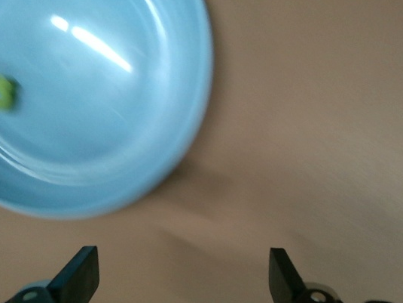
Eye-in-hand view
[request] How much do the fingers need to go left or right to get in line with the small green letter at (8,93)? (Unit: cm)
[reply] 11.6 cm left
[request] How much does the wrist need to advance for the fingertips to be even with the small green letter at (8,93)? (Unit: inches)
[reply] 1.3 in
